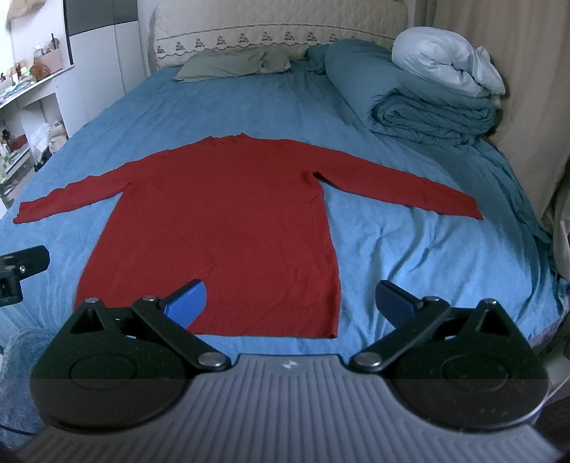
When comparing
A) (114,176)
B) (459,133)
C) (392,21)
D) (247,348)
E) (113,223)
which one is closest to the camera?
(247,348)

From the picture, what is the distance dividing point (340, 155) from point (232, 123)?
1.314ft

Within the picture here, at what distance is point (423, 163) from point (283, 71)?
1.096m

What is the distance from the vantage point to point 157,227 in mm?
470

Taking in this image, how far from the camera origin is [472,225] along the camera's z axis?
514 mm

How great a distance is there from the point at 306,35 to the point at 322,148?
1400mm

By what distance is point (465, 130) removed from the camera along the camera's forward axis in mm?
751

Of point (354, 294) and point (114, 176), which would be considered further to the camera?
point (114, 176)

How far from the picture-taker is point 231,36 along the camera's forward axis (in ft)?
4.902

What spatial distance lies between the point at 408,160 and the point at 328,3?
1550mm

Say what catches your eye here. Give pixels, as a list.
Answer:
- curtain (527, 71)

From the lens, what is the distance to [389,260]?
44.4 cm

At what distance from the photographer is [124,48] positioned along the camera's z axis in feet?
4.181

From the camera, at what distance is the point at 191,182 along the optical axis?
576 mm

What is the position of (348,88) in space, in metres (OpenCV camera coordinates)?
(0.229, -0.552, 0.917)

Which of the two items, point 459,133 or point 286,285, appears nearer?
point 286,285

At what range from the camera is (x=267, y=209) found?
518 mm

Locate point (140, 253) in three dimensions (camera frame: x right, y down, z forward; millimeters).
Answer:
(-269, 41, 426)
